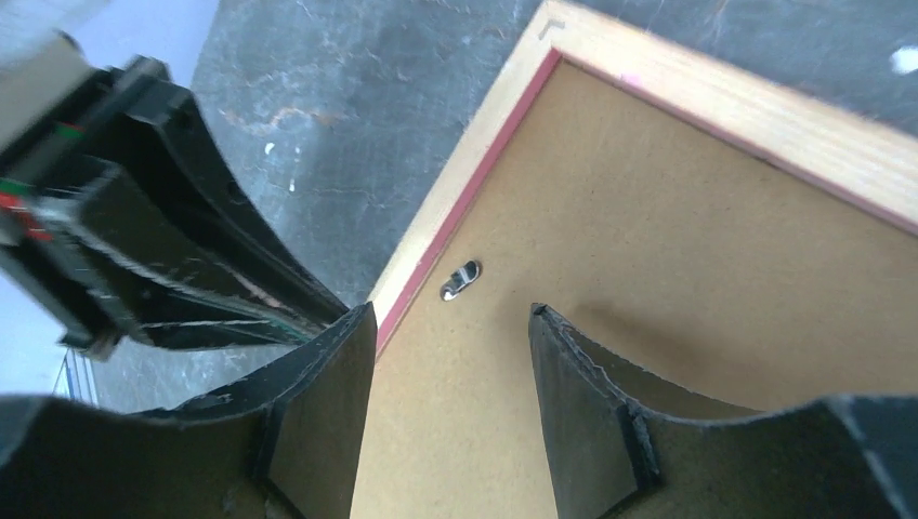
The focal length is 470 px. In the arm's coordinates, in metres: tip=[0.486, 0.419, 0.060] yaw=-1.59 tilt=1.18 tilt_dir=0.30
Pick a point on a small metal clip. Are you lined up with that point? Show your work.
Small metal clip: pixel (467, 273)
Spot straight below the gripper: (508, 319)
Offset right in the picture ≈ -0.017 m
Offset up in the picture ≈ 0.020 m
Picture right, in the arm's axes = (cos(yaw), sin(yaw)) = (cos(-1.59), sin(-1.59)) = (-0.019, -1.000)
Picture up, in the arm's axes = (-sin(yaw), cos(yaw)) = (1.000, -0.019)
Move = offset right * picture right + offset up * picture up = -0.017 * (-0.019, -1.000) + 0.020 * (1.000, -0.019) = (0.020, 0.017) m
Goal = tip + move = (0.486, 0.419) + (0.020, 0.017) = (0.506, 0.436) m
Distance to move = sqrt(0.020^2 + 0.017^2) = 0.026 m
Lined up (within 0.02 m)? 0.026 >= 0.02, so no
